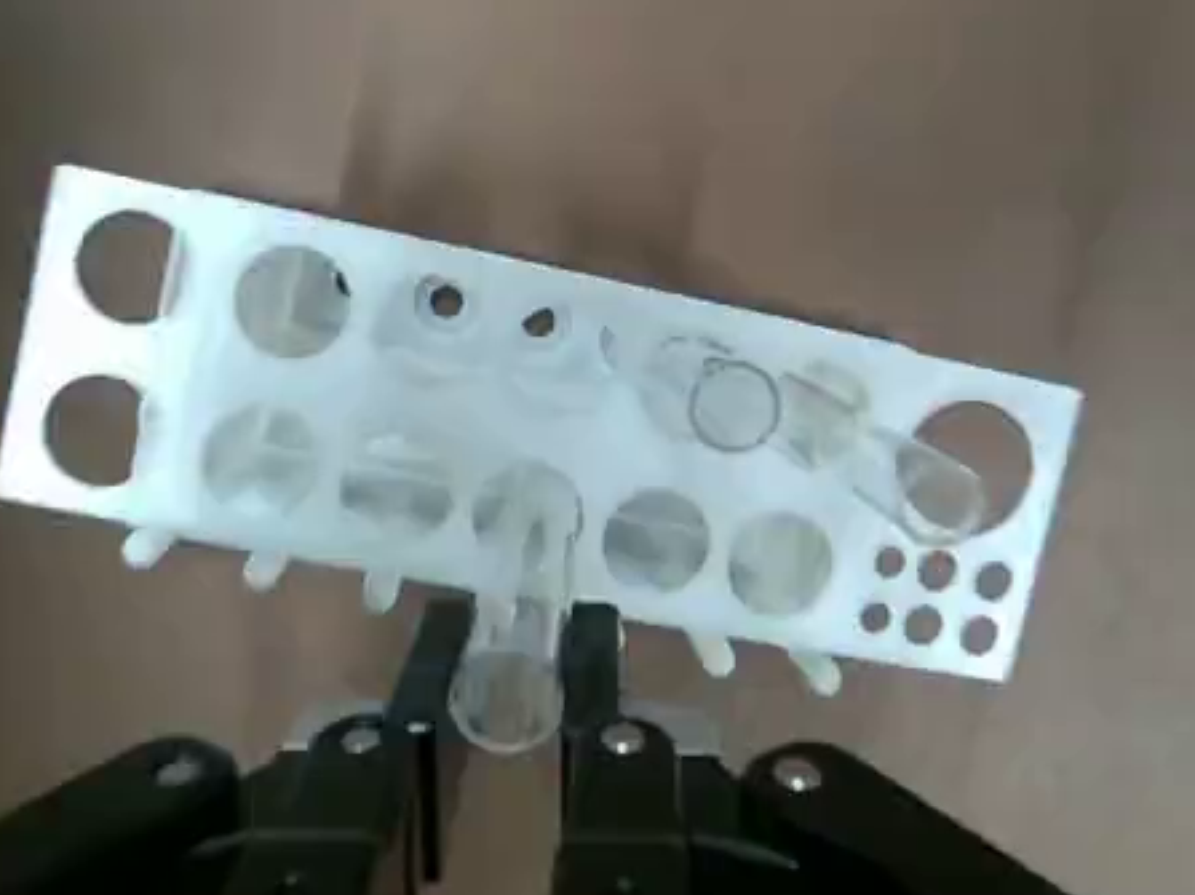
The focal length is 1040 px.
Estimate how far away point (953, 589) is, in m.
0.222
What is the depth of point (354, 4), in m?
0.295
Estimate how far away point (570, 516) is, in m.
0.202
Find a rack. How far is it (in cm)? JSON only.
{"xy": [84, 356], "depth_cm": 19.5}
